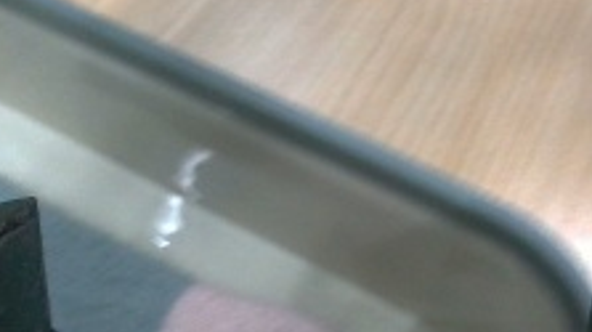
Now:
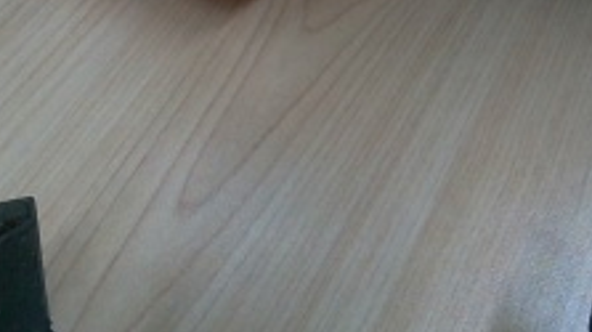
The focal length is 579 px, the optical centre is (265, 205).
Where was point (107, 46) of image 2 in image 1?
[567, 88]
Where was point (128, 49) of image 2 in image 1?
[582, 91]
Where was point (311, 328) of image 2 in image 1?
out of view
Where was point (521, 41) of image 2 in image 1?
out of view
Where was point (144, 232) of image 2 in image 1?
out of view
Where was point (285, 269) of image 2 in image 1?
out of view
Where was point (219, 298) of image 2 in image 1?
out of view
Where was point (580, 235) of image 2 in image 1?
out of view
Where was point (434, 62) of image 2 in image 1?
out of view
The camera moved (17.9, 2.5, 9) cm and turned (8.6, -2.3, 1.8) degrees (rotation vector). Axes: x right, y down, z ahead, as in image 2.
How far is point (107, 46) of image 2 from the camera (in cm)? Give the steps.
In image 1: (567, 88)
Lens distortion: small
Corrected for the turn = (567, 88) rotated by (-8.6, 2.3, -1.8) degrees = (588, 165)
Shift in x = 588 - 107 = 481 px
Pixels from centre = 588 - 265 = 323 px
Depth = (focal length * move right - pixels from centre * move ahead) / shift = (579 * 17.9 - 323 * 9) / 481 = (10364.1 - 2907) / 481 = 7457.1 / 481 = 15.5 cm
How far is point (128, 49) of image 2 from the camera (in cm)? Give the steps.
In image 1: (582, 91)
Lens distortion: small
Corrected for the turn = (582, 91) rotated by (-8.6, 2.3, -1.8) degrees = (604, 168)
Shift in x = 604 - 128 = 476 px
Pixels from centre = 604 - 265 = 339 px
Depth = (focal length * move right - pixels from centre * move ahead) / shift = (579 * 17.9 - 339 * 9) / 476 = (10364.1 - 3051) / 476 = 7313.1 / 476 = 15.4 cm
